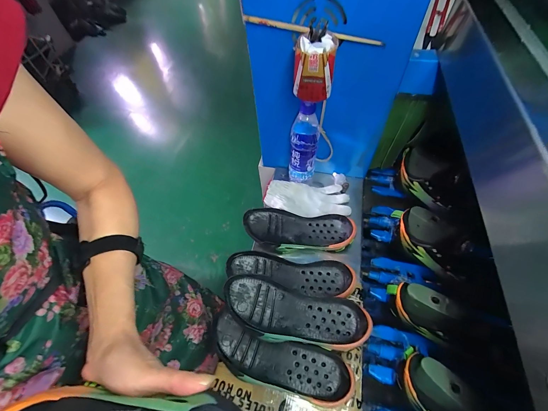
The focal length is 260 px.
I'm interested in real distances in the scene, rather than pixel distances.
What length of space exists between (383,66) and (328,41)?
12.0cm

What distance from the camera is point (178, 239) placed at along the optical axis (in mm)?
1397

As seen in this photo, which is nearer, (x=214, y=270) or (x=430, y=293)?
(x=430, y=293)

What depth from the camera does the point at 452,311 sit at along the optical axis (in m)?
0.41

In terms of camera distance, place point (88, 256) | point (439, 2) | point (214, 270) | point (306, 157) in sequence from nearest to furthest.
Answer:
point (88, 256) → point (439, 2) → point (306, 157) → point (214, 270)

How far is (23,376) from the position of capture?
258 mm

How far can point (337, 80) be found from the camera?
512 millimetres

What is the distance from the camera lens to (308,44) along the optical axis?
384 millimetres

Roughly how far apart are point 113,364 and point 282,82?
0.51 m

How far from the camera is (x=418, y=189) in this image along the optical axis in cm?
61.1

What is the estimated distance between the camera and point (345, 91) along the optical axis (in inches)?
20.83

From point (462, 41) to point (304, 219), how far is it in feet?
1.34

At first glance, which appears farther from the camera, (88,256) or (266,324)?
(266,324)

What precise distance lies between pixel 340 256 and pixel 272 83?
398 millimetres

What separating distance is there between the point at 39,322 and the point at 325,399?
1.284ft

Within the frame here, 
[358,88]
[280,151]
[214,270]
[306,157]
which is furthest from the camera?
[214,270]

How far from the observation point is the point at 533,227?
0.48 m

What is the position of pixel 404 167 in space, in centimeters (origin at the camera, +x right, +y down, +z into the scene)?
(31.5, -9.2, 61.6)

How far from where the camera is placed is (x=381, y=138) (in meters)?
0.59

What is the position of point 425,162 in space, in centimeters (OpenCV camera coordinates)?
(33.8, -9.5, 57.0)

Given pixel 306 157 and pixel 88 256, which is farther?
pixel 306 157

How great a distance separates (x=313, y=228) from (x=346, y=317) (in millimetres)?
196

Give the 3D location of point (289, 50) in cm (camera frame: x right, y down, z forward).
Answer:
(2.7, -27.4, 45.2)
